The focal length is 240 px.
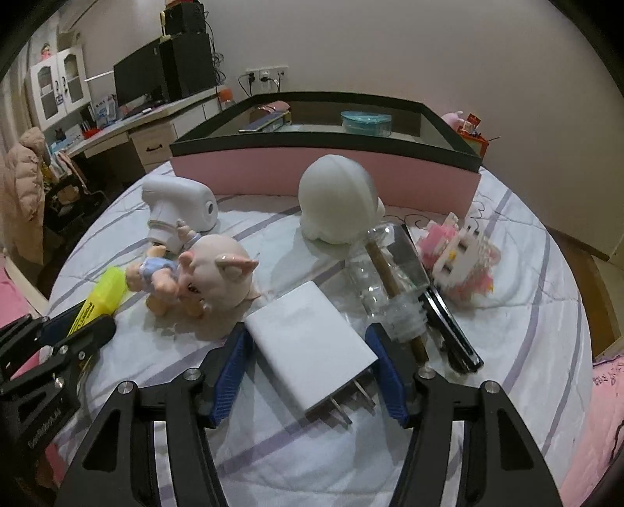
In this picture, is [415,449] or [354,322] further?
[354,322]

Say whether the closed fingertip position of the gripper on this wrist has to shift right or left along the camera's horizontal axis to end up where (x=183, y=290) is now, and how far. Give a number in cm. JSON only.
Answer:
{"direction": "left", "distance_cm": 6.2}

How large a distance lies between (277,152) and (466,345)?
18.1 cm

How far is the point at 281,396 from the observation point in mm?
100

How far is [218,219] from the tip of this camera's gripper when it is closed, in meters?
0.120

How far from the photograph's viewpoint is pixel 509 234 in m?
0.161

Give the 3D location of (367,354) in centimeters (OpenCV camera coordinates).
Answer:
(2.5, 3.5, 9.1)

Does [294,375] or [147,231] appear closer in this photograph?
[294,375]

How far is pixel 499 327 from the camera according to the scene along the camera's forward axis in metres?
0.109

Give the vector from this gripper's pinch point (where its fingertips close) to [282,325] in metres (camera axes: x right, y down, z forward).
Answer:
(-0.011, -0.012, -0.028)

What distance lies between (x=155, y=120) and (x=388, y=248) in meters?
1.152

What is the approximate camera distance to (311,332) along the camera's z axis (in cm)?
9.8

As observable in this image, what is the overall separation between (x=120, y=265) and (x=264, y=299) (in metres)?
0.136

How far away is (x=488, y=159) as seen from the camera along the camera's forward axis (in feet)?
3.385

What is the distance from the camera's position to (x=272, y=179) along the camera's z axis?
193 mm

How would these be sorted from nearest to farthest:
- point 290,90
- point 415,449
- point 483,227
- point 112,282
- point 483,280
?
point 415,449, point 483,280, point 112,282, point 483,227, point 290,90

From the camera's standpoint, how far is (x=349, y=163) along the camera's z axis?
11.5 cm

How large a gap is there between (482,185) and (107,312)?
1.253ft

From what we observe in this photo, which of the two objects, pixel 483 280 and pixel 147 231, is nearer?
pixel 483 280

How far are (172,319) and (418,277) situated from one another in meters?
0.138

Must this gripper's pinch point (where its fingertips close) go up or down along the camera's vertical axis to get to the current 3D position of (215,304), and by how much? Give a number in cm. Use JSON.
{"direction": "up", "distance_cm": 1.8}

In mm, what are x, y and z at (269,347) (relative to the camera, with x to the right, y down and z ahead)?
(-16, 33, 96)

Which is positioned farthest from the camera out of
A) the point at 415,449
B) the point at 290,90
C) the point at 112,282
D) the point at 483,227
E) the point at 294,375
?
the point at 290,90

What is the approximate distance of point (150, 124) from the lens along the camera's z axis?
0.769m

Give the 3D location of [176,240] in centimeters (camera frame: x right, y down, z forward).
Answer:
(-9.3, -1.9, 15.4)

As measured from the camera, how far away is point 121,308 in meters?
0.132

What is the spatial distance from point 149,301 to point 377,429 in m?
0.140
